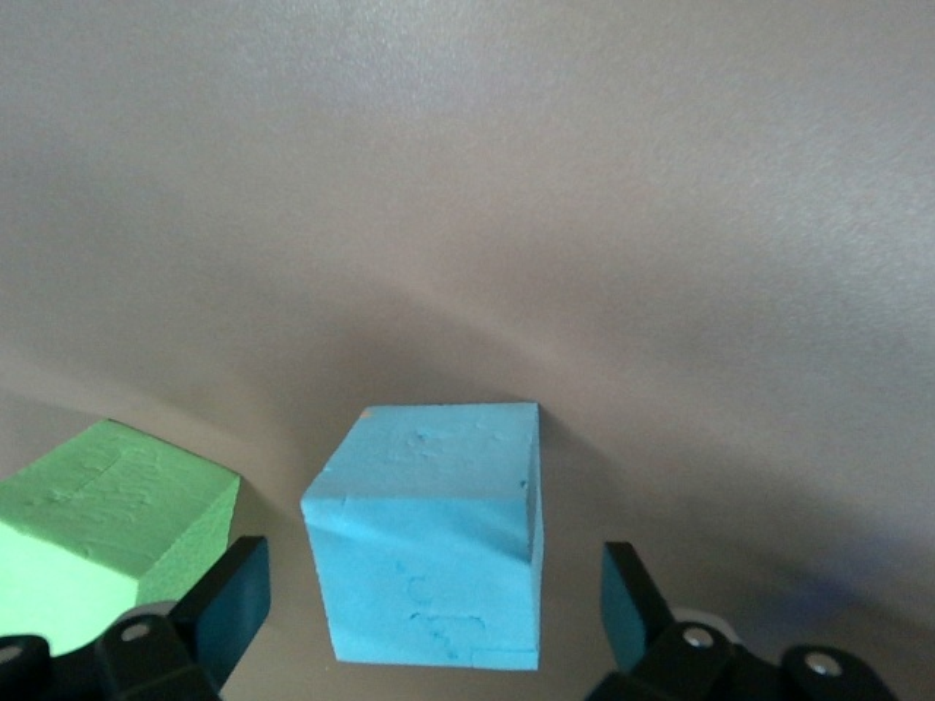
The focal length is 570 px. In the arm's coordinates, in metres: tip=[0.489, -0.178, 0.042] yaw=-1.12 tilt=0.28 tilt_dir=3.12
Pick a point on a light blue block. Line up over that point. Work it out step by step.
Light blue block: at (433, 549)
Going straight down, the gripper lands at: (436, 570)
Offset right in the picture ≈ 0.001 m
Offset up in the picture ≈ 0.014 m
Picture right, in the arm's axes = (cos(yaw), sin(yaw)) = (cos(-1.12), sin(-1.12)) = (0.436, -0.900)
Picture up, in the arm's axes = (-sin(yaw), cos(yaw)) = (0.900, 0.436)
Move = offset right × picture right + offset up × picture up = 0.001 × (0.436, -0.900) + 0.014 × (0.900, 0.436) = (0.013, 0.005) m
Goal = tip + move = (0.489, -0.178) + (0.013, 0.005) = (0.502, -0.173) m
Length of the move = √(0.013² + 0.005²) = 0.014 m
Lined up before moving (within 0.02 m)? 0.014 < 0.02, so yes
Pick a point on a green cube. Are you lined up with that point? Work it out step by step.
Green cube: at (108, 526)
Going straight down, the gripper lands at: (436, 570)
Offset right in the picture ≈ -0.109 m
Offset up in the picture ≈ 0.002 m
Picture right, in the arm's axes = (cos(yaw), sin(yaw)) = (cos(-1.12), sin(-1.12)) = (0.436, -0.900)
Picture up, in the arm's axes = (-sin(yaw), cos(yaw)) = (0.900, 0.436)
Move = offset right × picture right + offset up × picture up = -0.109 × (0.436, -0.900) + 0.002 × (0.900, 0.436) = (-0.046, 0.099) m
Goal = tip + move = (0.489, -0.178) + (-0.046, 0.099) = (0.443, -0.079) m
Length of the move = √((-0.046)² + 0.099²) = 0.109 m
Lined up (within 0.02 m)? 0.109 ≥ 0.02, so no
